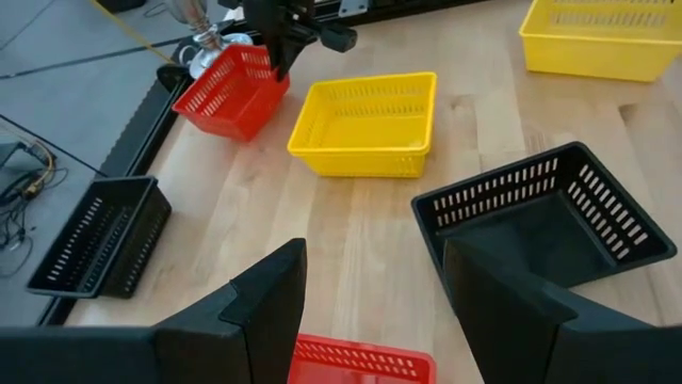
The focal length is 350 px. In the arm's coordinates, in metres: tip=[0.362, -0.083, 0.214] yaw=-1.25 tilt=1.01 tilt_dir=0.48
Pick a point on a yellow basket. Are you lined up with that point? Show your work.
Yellow basket: at (360, 137)
Where the gripper would land, going straight down: (419, 362)
Offset right in the picture ≈ -0.043 m
Offset up in the picture ≈ 0.274 m
Picture right, in the arm's axes = (cos(yaw), sin(yaw)) = (cos(-1.25), sin(-1.25)) = (0.315, -0.949)
Picture up, in the arm's axes = (-sin(yaw), cos(yaw)) = (0.949, 0.315)
Move = offset right · picture right + offset up · picture up = -0.043 · (0.315, -0.949) + 0.274 · (0.949, 0.315) = (0.246, 0.127) m
New position = tip + move = (0.362, -0.083) + (0.246, 0.127) = (0.608, 0.044) m
Length of the move = √(0.246² + 0.127²) = 0.277 m
Lined up (within 0.02 m)? 0.277 ≥ 0.02, so no
